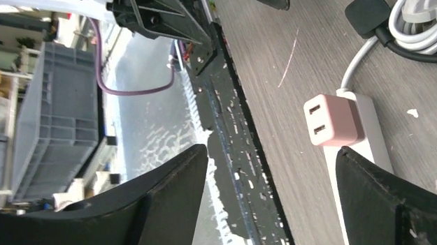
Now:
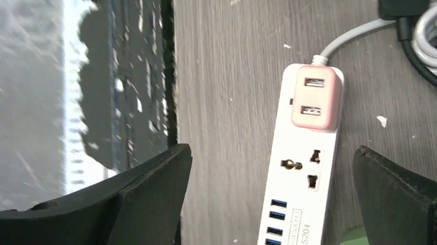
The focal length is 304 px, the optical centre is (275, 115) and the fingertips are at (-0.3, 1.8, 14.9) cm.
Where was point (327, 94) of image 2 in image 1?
[325, 113]
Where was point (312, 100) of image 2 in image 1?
[318, 122]
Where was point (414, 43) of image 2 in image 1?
[397, 41]
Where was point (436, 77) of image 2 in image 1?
[429, 56]
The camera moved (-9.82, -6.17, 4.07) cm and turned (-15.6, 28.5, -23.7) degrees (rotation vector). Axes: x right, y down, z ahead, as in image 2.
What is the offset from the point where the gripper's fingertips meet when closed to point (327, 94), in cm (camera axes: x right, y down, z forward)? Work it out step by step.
Match in image 1: (325, 113)
Lens distortion: small
Corrected for the turn = (325, 113) rotated by (15.6, -28.5, 23.7) degrees = (187, 16)
Disparity in x = 187 - 327 = -140 px
Pixels from centre = 187 - 275 = -88 px
Depth = (focal length · move right - pixels from centre · move ahead) / disparity = (304 · (-9.82) - (-88) · 4.07) / (-140) = (-2985.28 - (-358.16)) / (-140) = -2627.12 / (-140) = 18.8 cm
Right of the camera = (x - centre x) · depth / focal length = (327 - 275) · 18.8 / 304 = 3.2 cm
Down from the camera = (y - centre y) · depth / focal length = (94 - 115) · 18.8 / 304 = -1.3 cm
From the fingertips = (right, down, depth) - fingertips = (3.2, -1.3, 18.8) - (-0.3, 1.8, 14.9) = (3.5, -3.1, 3.9) cm
Would the fingertips close on that exact spot? no
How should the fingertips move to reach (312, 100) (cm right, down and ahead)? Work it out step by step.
Match in image 1: (318, 122)
Lens distortion: small
Corrected for the turn = (318, 122) rotated by (15.6, -28.5, 23.7) degrees = (176, 21)
Disparity in x = 176 - 312 = -136 px
Pixels from centre = 176 - 275 = -99 px
Depth = (focal length · move right - pixels from centre · move ahead) / disparity = (304 · (-9.82) - (-99) · 4.07) / (-136) = (-2985.28 - (-402.93)) / (-136) = -2582.35 / (-136) = 19.0 cm
Right of the camera = (x - centre x) · depth / focal length = (312 - 275) · 19.0 / 304 = 2.3 cm
Down from the camera = (y - centre y) · depth / focal length = (100 - 115) · 19.0 / 304 = -0.9 cm
From the fingertips = (right, down, depth) - fingertips = (2.3, -0.9, 19.0) - (-0.3, 1.8, 14.9) = (2.6, -2.7, 4.1) cm
Would the fingertips close on that exact spot? no
